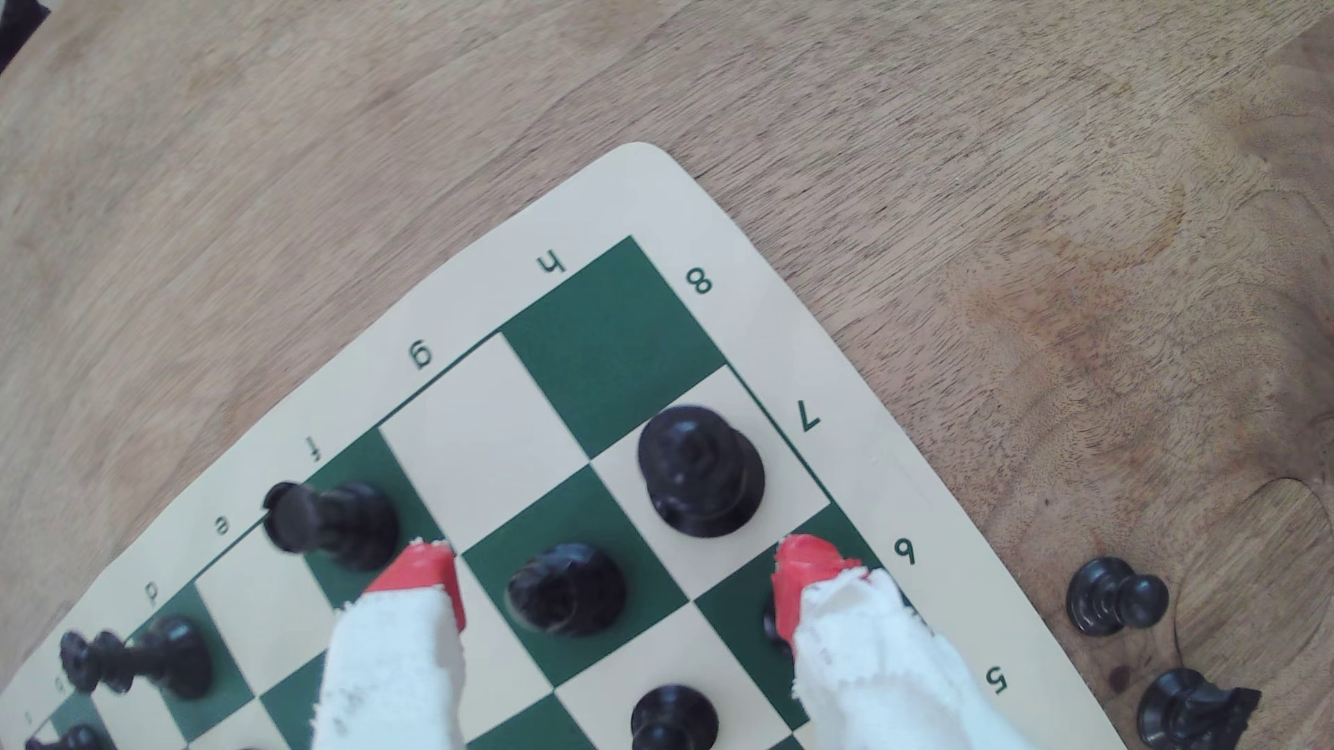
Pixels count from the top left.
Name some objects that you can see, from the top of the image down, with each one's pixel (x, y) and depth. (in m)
- green and white chessboard: [501, 405]; 0.188 m
- black chess pawn: [702, 476]; 0.165 m
- black chess pawn: [356, 523]; 0.171 m
- black chess pawn: [575, 589]; 0.163 m
- black chess pawn: [1105, 596]; 0.163 m
- black chess pawn: [172, 653]; 0.170 m

